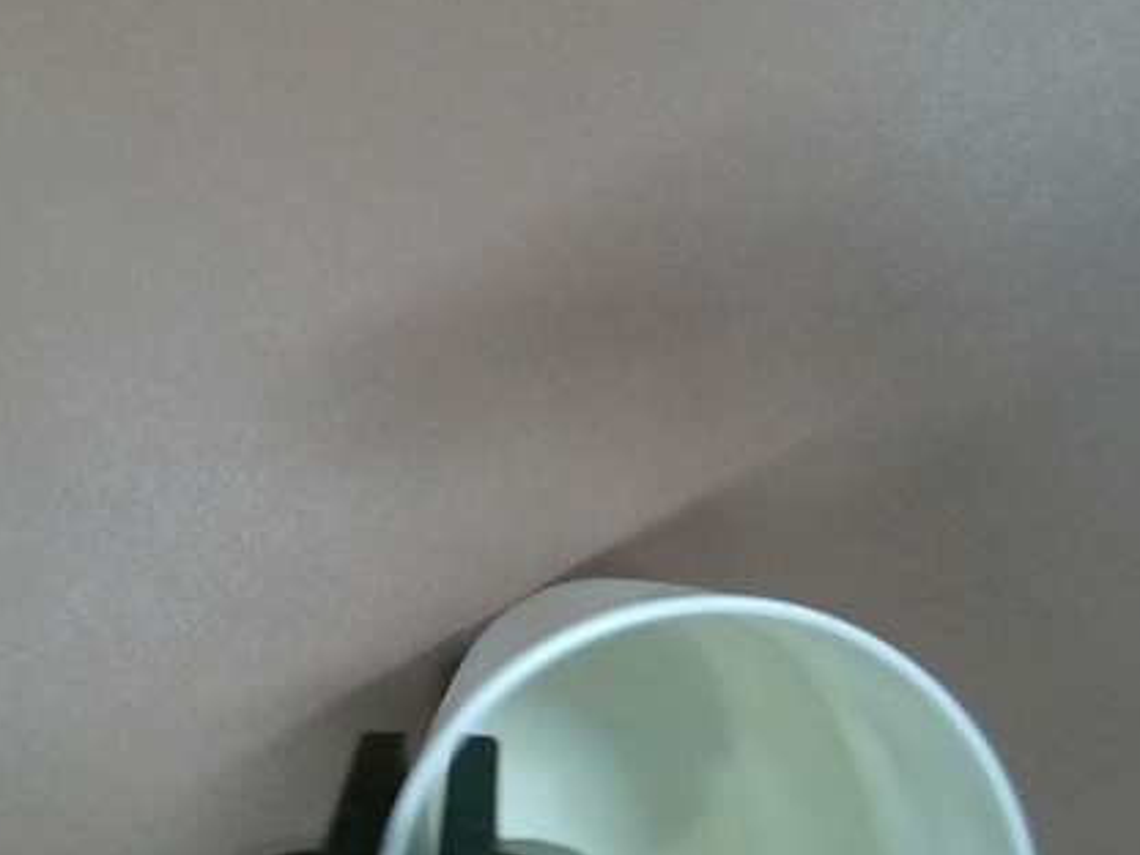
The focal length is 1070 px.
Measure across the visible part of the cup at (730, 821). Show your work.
Physical span: about 8.1 cm
Edges: (387, 833), (1019, 812)
Span in pixels = sqrt((1019 - 387)^2 + (833 - 812)^2) = 632 px
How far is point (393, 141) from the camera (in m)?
0.200
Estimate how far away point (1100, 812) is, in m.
0.200
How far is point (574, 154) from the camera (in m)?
0.200
